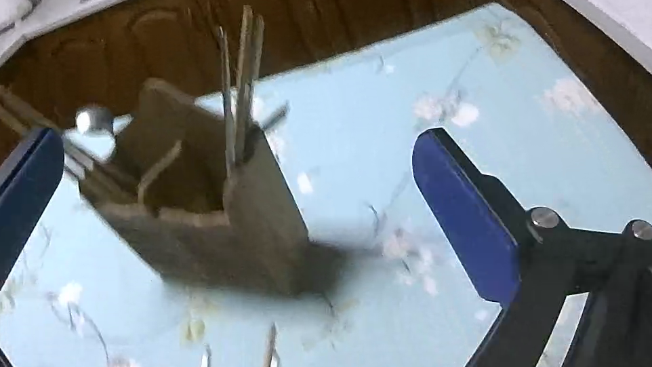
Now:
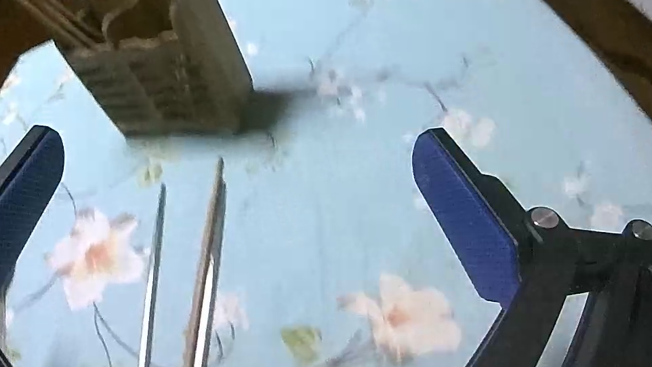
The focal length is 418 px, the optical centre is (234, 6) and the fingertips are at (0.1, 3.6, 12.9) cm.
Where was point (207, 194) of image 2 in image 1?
[257, 364]
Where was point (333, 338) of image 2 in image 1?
out of view
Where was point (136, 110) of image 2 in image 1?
[176, 263]
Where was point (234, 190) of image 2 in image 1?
[288, 364]
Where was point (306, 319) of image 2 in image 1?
out of view
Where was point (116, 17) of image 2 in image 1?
[154, 181]
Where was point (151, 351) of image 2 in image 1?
out of view
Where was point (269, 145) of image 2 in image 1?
[327, 314]
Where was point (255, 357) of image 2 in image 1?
out of view
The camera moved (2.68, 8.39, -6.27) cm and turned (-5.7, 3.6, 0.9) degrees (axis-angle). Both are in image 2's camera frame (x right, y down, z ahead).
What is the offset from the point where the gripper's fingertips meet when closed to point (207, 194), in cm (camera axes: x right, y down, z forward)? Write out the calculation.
Match in image 1: (257, 364)
Lens distortion: too large to triangulate
Estimated depth ~ 30.1 cm
Right of the camera ~ -2.1 cm
Down from the camera ~ 14.6 cm
From the fingertips = (right, down, depth) - fingertips = (-2.1, 14.6, 30.1) - (0.1, 3.6, 12.9) = (-2.2, 11.0, 17.2) cm
Between the fingers? no
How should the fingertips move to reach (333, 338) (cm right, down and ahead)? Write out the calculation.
Match in image 1: out of view, so can't triangulate
Estimated depth ~ 17.1 cm
Right of the camera ~ 5.4 cm
Down from the camera ~ 18.3 cm
From the fingertips = (right, down, depth) - fingertips = (5.4, 18.3, 17.1) - (0.1, 3.6, 12.9) = (5.3, 14.7, 4.2) cm
Between the fingers? no
